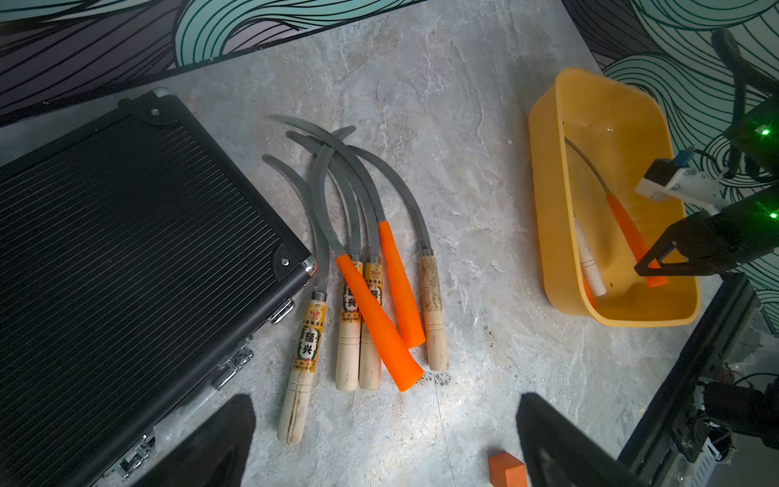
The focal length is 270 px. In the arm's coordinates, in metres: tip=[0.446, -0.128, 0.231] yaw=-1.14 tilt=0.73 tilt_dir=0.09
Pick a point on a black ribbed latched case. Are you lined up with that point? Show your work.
Black ribbed latched case: at (147, 246)
Where the gripper would land if lowered straight down: (328, 339)
Error right in the picture ≈ -0.151 m
Error up in the picture ≈ 0.077 m
Picture right, in the arm's axes = (cos(yaw), sin(yaw)) = (cos(-1.14), sin(-1.14)) = (0.418, -0.909)
Picture up, in the arm's axes = (-sin(yaw), cos(yaw)) = (0.909, 0.418)
Move = error right · picture right + error up · picture up = -0.151 · (0.418, -0.909) + 0.077 · (0.909, 0.418) = (0.007, 0.169) m
New position = tip + move = (0.446, -0.128) + (0.007, 0.169) = (0.453, 0.041) m
Length of the move = √(0.007² + 0.169²) = 0.169 m
Lined up (within 0.02 m)? 0.169 ≥ 0.02, so no
